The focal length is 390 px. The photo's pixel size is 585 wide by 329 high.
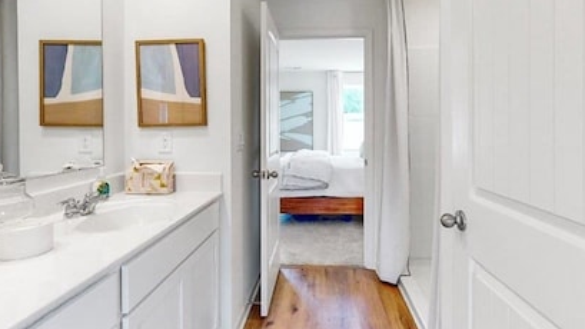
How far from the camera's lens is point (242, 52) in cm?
232

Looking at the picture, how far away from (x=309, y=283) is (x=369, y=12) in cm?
219

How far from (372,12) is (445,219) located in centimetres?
245

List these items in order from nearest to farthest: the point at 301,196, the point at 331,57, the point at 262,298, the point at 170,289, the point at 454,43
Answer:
the point at 454,43 → the point at 170,289 → the point at 262,298 → the point at 301,196 → the point at 331,57

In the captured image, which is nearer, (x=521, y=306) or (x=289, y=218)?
(x=521, y=306)

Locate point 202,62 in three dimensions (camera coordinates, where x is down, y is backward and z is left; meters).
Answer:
(-0.53, -1.98, 0.46)

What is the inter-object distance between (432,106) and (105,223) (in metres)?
2.48

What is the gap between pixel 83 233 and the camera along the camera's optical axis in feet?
4.81

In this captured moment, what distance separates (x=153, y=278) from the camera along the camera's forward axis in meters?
1.34

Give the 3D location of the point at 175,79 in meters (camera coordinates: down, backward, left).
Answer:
(-0.45, -2.01, 0.60)

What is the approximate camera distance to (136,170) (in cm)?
201

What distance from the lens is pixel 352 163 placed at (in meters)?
4.61

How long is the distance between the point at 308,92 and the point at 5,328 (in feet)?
23.4

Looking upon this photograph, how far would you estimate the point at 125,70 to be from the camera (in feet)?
6.79

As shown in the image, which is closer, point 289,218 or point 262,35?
point 262,35

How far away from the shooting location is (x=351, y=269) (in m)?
3.22

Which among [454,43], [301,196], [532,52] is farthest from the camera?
[301,196]

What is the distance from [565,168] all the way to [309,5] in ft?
9.29

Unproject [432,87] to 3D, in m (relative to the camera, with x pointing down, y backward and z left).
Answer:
(-0.63, -3.09, -1.15)

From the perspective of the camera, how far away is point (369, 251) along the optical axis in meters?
3.22

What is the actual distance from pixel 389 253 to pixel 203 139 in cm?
168

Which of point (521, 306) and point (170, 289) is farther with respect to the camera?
point (170, 289)

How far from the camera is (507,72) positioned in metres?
0.80
